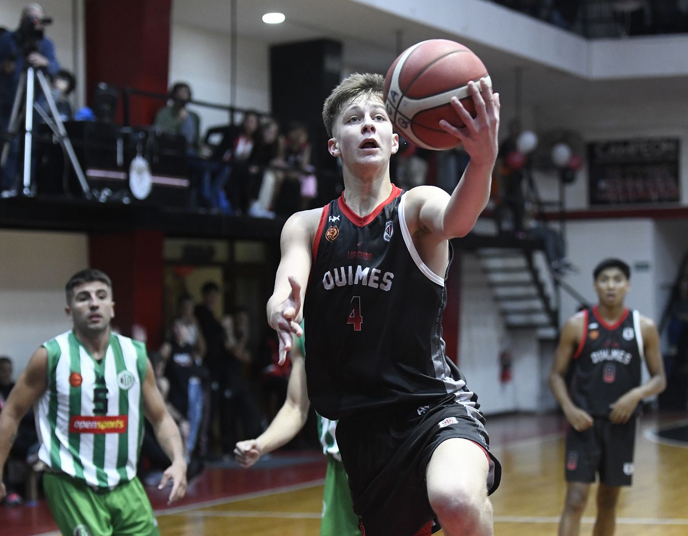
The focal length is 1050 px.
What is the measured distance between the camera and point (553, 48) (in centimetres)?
1577

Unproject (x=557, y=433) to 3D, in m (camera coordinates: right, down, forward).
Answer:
(2.94, 2.28, 14.49)

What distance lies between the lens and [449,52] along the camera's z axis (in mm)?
2974

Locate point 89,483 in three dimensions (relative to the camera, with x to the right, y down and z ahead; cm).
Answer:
(-111, 94, 461)

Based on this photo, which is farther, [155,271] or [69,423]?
[155,271]

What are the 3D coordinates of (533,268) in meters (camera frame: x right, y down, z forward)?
(2.96, 0.02, 16.51)

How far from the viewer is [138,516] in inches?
184

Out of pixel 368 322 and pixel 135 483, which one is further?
pixel 135 483

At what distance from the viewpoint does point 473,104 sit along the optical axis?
281 centimetres

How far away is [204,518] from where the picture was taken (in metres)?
8.40

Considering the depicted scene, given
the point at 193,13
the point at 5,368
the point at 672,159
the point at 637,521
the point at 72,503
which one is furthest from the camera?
the point at 672,159

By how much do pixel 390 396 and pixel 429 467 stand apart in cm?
28

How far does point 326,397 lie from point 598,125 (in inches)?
645

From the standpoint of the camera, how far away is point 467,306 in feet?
55.0

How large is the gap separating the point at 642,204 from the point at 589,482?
519 inches

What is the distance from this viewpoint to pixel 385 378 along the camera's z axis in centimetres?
325

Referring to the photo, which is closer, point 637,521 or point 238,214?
point 637,521

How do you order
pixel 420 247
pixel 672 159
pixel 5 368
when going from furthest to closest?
pixel 672 159 > pixel 5 368 > pixel 420 247

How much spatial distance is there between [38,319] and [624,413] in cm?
688

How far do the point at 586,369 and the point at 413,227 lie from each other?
11.2ft

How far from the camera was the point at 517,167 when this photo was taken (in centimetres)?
1628

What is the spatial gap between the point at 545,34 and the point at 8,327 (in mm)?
9063

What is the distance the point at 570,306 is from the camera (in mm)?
18432
